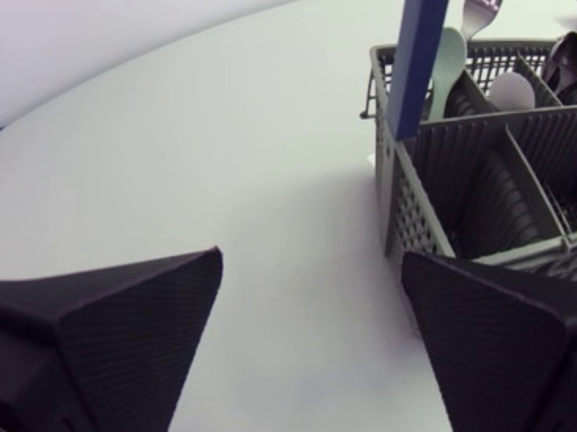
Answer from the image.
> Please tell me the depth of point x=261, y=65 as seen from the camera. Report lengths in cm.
40.9
